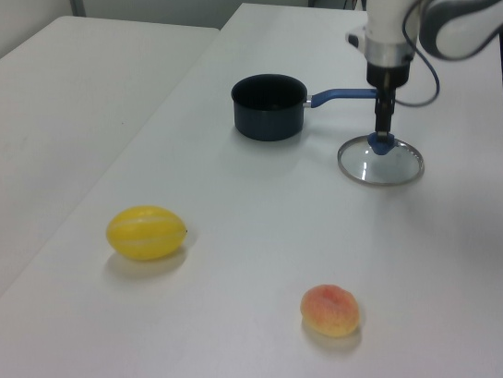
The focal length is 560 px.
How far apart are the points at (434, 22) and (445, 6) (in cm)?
2.8
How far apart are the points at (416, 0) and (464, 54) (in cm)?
12.5
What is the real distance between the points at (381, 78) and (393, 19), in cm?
12.2
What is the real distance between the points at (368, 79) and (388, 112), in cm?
7.2
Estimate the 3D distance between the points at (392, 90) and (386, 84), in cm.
1.8
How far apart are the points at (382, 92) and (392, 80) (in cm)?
3.1
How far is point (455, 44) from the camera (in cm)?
83.2
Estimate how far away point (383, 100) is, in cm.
102.7
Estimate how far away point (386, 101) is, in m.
1.023
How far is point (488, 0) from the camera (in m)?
0.799
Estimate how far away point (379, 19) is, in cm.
92.8
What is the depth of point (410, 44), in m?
0.956
